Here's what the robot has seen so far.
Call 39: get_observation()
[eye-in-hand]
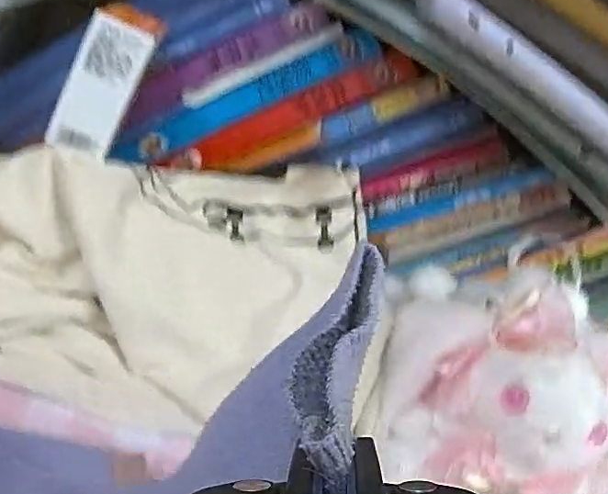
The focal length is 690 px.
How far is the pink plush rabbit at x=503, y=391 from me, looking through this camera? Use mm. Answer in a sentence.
The camera is 377 mm from the pink plush rabbit at x=503, y=391.
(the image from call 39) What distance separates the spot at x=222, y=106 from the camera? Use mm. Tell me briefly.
Depth: 465 mm.
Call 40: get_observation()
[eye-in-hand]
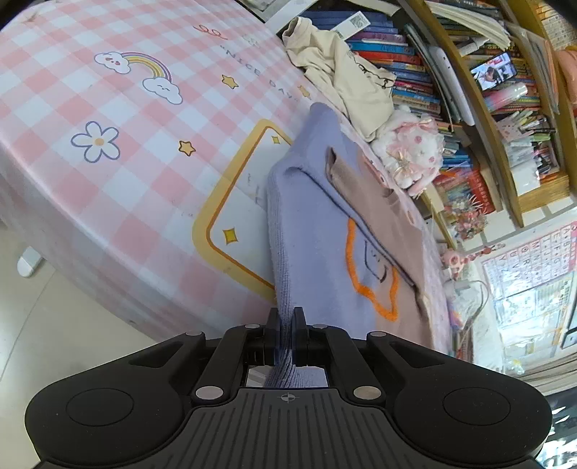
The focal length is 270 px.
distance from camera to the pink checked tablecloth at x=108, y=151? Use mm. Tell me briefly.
Maybe 149 mm.
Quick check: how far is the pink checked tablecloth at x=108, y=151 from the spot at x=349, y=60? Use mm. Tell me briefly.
Around 555 mm.
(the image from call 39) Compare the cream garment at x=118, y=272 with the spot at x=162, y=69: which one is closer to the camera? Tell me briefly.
The cream garment at x=118, y=272, by the look of it.
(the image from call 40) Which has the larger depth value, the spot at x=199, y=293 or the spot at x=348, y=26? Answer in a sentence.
The spot at x=348, y=26 is further.
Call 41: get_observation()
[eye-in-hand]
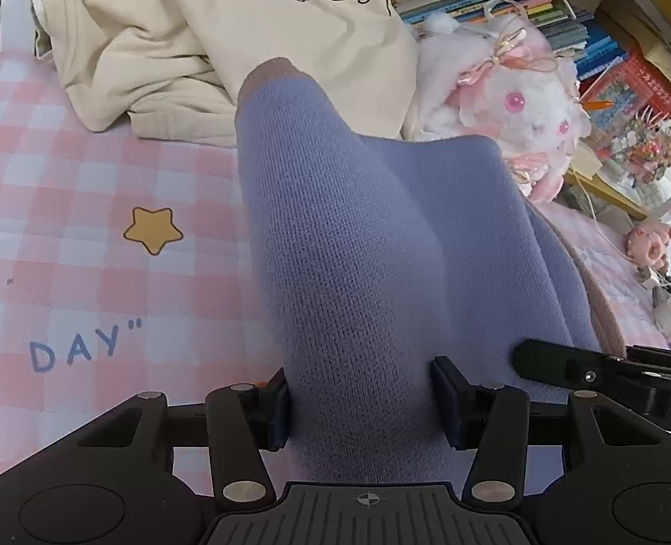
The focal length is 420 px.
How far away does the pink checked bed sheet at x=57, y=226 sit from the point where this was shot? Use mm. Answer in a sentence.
It's 201 mm away.
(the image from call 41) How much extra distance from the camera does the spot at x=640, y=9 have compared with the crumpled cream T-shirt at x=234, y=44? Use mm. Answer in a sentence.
The spot at x=640, y=9 is farther by 129 mm.
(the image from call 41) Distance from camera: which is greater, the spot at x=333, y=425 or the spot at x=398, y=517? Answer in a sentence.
It's the spot at x=333, y=425.
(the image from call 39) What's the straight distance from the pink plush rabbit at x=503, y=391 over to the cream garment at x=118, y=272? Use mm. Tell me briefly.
About 233 mm, straight-line.
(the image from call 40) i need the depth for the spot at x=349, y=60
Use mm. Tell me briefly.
Estimated at 487 mm.
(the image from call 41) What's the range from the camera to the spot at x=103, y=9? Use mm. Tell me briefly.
About 217 mm from the camera.
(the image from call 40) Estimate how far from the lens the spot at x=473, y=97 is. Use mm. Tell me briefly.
Somewhere near 494 mm.
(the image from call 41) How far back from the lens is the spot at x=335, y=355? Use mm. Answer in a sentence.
The camera is 115 mm from the spot at x=335, y=355.
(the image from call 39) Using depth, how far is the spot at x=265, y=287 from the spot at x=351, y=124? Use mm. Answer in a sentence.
That's roughly 132 mm.
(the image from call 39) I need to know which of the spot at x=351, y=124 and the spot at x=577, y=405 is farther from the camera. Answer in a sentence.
It would be the spot at x=351, y=124.
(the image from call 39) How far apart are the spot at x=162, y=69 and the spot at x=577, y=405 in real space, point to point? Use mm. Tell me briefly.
Somewhere around 347 mm.
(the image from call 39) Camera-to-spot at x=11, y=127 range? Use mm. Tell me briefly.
Around 446 mm.
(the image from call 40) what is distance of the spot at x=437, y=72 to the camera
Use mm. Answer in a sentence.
The camera is 477 mm from the spot at x=437, y=72.
